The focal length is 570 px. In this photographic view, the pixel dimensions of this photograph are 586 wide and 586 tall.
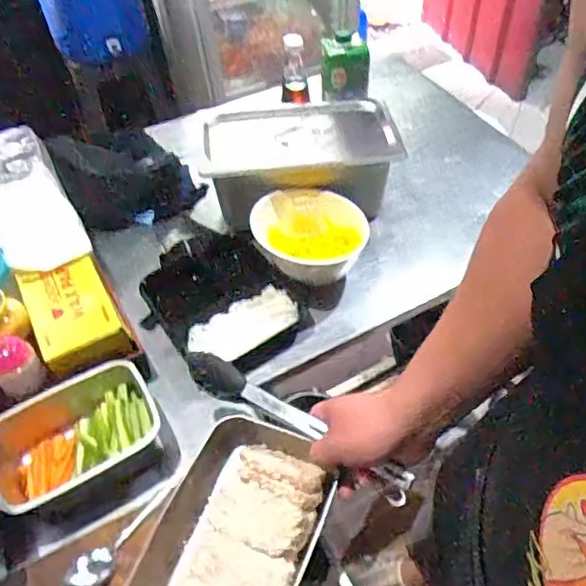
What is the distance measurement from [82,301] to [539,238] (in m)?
0.573

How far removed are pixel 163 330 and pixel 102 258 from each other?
0.738 ft

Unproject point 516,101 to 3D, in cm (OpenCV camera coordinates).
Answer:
(97.5, -83.7, 239.2)

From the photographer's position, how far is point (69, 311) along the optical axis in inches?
30.30

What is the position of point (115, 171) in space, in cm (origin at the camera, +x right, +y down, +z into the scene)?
(-28.3, -19.6, 94.7)

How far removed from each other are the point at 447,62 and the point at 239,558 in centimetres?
247.1

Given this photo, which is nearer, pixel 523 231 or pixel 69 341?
pixel 523 231

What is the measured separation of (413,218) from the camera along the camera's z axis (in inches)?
38.46

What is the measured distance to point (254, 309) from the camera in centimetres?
84.2

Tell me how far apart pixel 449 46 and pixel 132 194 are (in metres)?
2.136

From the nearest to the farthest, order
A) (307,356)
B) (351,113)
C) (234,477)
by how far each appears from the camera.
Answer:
1. (234,477)
2. (307,356)
3. (351,113)

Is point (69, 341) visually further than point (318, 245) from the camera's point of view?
No

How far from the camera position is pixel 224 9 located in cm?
185.8

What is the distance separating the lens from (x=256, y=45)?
197.6 centimetres

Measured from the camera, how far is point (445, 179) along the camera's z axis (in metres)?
1.024

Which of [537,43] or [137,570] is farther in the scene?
[537,43]

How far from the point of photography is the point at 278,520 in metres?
0.576

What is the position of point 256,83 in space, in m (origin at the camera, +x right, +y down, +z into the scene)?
(-0.139, -0.813, 2.228)

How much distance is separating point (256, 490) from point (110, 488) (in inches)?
8.83

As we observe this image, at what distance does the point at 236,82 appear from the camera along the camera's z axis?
2.224 metres

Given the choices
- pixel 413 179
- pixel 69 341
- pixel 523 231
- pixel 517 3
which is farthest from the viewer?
pixel 517 3

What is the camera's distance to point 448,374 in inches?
20.28

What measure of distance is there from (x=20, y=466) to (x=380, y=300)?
52.1 centimetres
